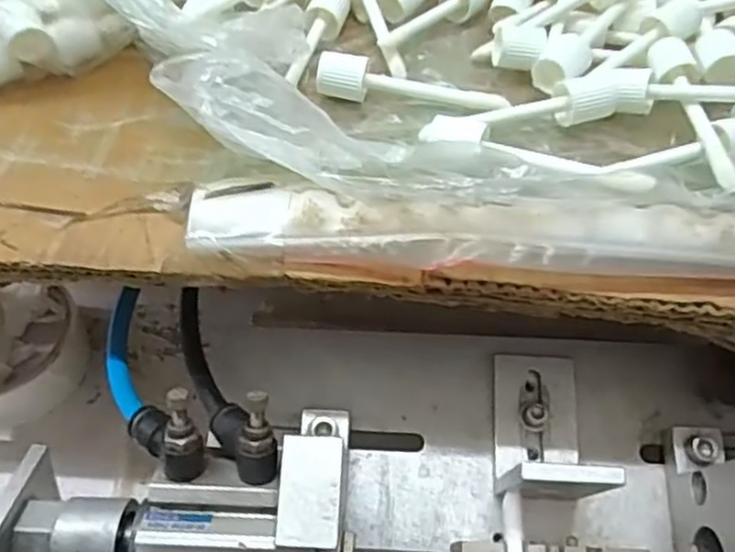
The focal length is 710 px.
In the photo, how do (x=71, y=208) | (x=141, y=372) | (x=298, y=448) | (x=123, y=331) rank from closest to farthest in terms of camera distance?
(x=298, y=448), (x=71, y=208), (x=123, y=331), (x=141, y=372)

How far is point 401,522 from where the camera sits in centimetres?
29.7

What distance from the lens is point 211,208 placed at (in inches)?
10.02

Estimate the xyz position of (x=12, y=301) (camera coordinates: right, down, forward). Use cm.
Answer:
(-19.1, 1.4, 38.2)

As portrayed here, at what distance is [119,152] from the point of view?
29.3 cm

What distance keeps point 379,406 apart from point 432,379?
0.03 meters

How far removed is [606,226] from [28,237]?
0.21 meters

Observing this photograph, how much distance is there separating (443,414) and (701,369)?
0.12 m

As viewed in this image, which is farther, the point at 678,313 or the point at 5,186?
the point at 5,186

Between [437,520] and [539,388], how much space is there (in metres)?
0.07

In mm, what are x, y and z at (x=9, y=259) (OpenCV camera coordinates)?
(-129, -6, 256)

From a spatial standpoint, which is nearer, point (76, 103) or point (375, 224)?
point (375, 224)

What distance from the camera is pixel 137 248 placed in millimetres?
258

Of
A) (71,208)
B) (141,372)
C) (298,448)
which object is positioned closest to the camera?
(298,448)

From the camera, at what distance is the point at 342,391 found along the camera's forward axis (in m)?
0.32

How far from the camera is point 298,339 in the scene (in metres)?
0.33

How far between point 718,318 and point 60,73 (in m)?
0.29

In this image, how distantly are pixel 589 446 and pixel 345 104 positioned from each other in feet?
0.60

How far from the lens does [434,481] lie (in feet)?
0.99

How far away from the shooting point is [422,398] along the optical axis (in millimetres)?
317

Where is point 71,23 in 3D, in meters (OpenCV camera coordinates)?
(-0.134, -0.115, 0.322)

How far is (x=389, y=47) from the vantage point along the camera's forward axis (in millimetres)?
322

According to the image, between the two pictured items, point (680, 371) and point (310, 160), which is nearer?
point (310, 160)
